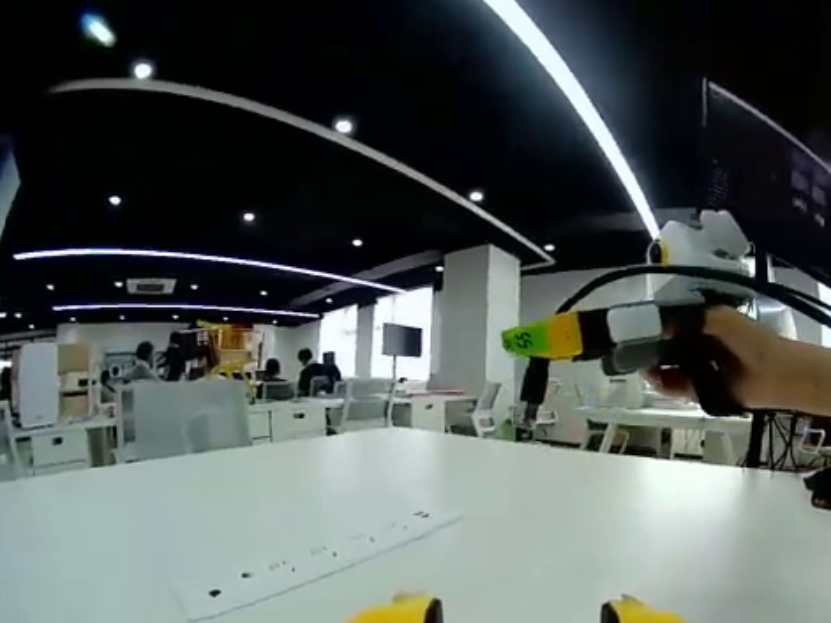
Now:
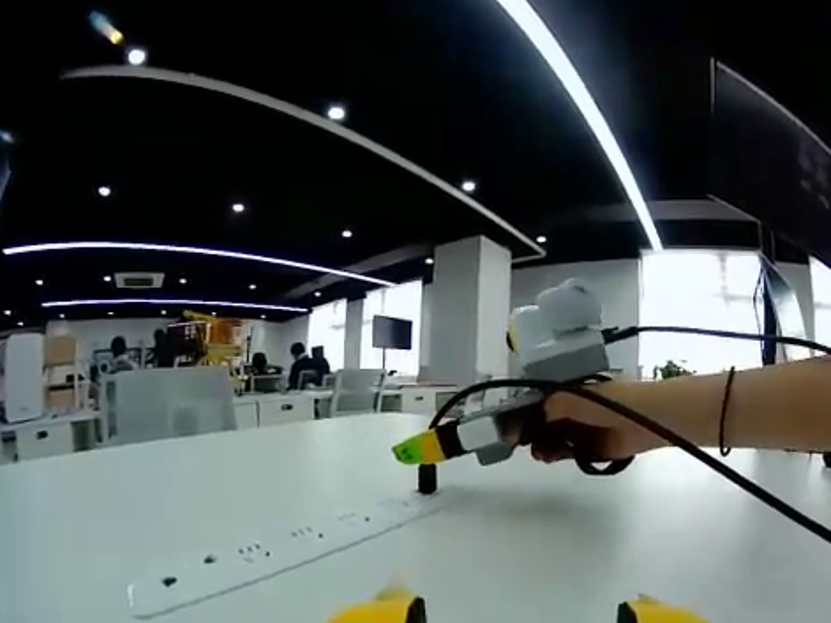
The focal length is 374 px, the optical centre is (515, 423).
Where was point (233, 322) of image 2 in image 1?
[245, 327]
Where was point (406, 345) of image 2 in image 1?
[417, 352]
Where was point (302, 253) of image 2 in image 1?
[313, 260]
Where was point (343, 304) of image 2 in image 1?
[353, 310]
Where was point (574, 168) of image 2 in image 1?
[581, 177]
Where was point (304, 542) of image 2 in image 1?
[322, 559]
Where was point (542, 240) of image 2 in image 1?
[550, 249]
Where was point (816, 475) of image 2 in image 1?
[794, 499]
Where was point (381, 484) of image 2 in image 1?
[394, 502]
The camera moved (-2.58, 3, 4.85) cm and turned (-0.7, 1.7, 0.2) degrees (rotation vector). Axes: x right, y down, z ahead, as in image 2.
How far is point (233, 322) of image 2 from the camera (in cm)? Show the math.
In image 1: (245, 327)
Lens distortion: too large to triangulate
Depth ≈ 513.3 cm
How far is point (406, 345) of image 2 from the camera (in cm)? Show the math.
In image 1: (417, 352)
Lens distortion: small
With the camera's turn undone = (417, 352) rotated by (0.7, -1.7, -0.2) degrees = (405, 347)
Disparity in y = 347 - 345 = 2 px, too small to triangulate
Depth ≈ 416.6 cm
